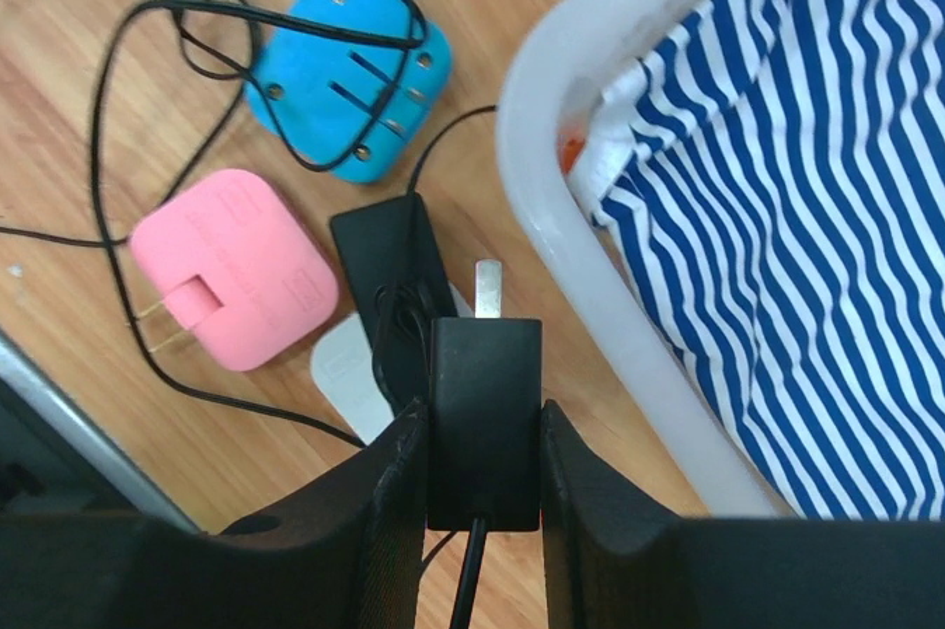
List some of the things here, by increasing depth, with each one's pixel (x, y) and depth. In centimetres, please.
1. white plastic basket: [560, 72]; 13.9 cm
2. blue plastic adapter: [321, 91]; 21.1 cm
3. pink plug adapter: [225, 257]; 21.6 cm
4. white plastic adapter: [341, 360]; 22.9 cm

